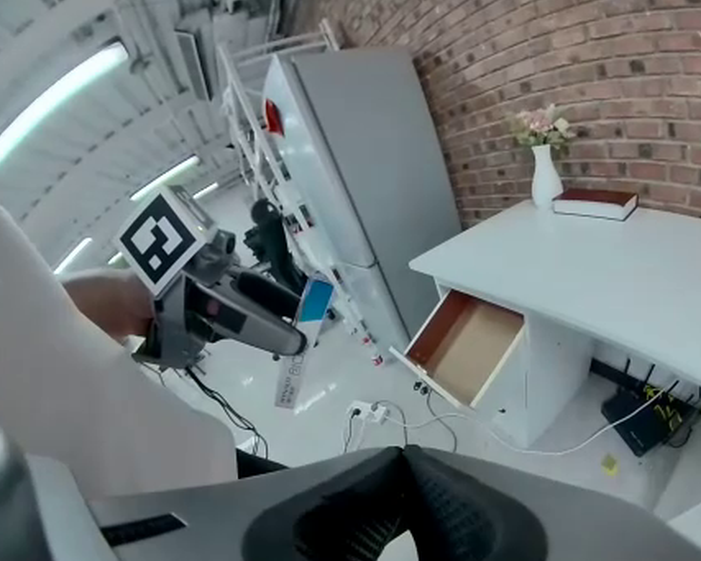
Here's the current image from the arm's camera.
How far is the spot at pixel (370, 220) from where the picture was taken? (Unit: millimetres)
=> 1052 mm
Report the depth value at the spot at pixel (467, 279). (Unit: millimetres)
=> 535 mm
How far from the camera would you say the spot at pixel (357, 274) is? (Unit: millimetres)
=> 1289 mm
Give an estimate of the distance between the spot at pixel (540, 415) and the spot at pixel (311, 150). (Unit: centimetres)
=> 133.2 cm
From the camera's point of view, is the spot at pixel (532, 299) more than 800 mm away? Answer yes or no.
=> no
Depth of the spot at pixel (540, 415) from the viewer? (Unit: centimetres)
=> 63.3 cm
